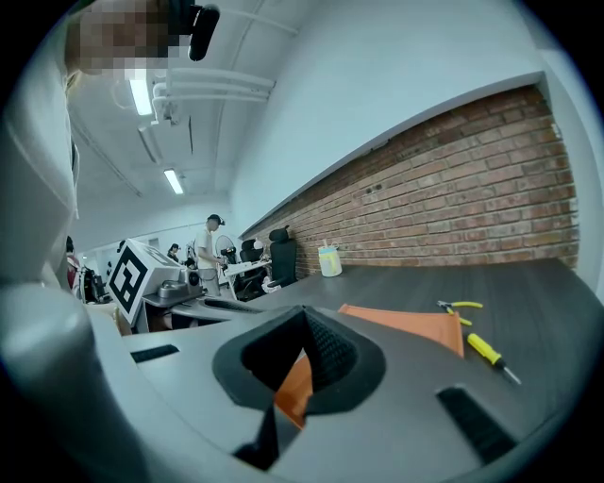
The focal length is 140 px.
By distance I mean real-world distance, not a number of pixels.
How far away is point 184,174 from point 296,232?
131.73 inches

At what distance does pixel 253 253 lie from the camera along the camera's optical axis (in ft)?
7.172

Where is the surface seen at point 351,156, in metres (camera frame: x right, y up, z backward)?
(0.281, 0.501, -0.764)

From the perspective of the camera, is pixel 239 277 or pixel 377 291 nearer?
pixel 377 291

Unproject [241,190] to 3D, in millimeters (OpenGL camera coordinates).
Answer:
(-1324, 1028, -2738)

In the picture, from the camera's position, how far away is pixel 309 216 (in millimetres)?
1364

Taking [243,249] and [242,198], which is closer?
[243,249]

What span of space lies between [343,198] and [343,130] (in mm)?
453

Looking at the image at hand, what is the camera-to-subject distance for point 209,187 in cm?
363.4

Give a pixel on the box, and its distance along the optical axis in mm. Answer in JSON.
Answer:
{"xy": [405, 326], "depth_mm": 197}

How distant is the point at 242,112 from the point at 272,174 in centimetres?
134.1

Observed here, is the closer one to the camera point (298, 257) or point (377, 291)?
point (377, 291)

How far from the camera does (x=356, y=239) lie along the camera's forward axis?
0.985 metres

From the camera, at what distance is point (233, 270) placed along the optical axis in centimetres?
181.9

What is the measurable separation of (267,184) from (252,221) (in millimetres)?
1004

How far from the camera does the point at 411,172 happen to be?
595 mm

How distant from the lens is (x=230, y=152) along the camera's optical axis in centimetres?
249.5

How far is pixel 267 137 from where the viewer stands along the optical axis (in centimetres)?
144.8
